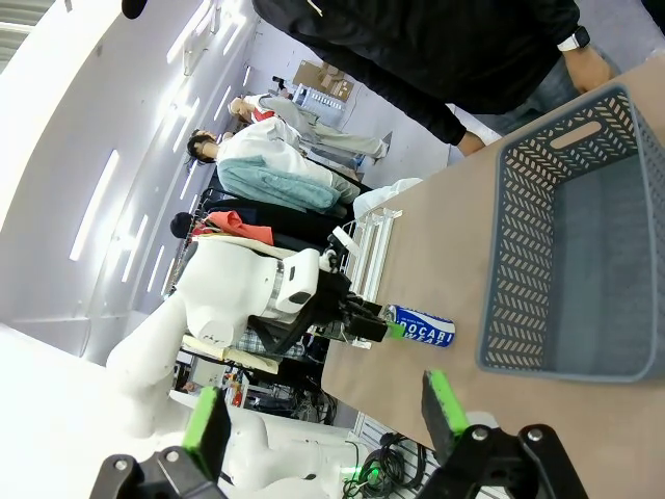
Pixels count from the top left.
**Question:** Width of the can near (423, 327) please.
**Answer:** 4.8 centimetres

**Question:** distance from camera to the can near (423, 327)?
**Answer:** 60.2 centimetres

